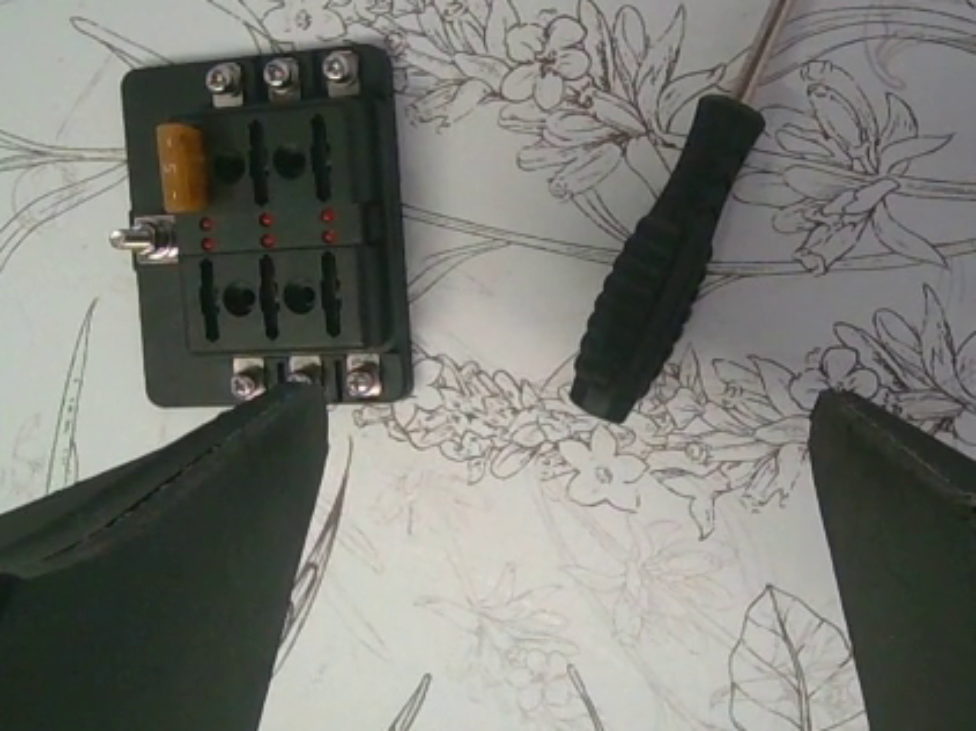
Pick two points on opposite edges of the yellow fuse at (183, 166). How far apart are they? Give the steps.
Real span ≈ 1.9 cm
Opposite edges: (179, 126), (188, 211)
Span in pixels = √((188 - 179)² + (211 - 126)²) = 85 px
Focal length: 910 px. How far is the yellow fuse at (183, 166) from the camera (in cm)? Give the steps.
Depth = focal length × real span / span in pixels = 910 × 1.9 / 85 = 20.3 cm
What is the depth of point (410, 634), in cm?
22.8
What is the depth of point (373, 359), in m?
0.22
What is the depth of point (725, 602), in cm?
21.3
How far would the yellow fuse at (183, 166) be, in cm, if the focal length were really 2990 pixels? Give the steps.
Depth = focal length × real span / span in pixels = 2990 × 1.9 / 85 = 66.8 cm
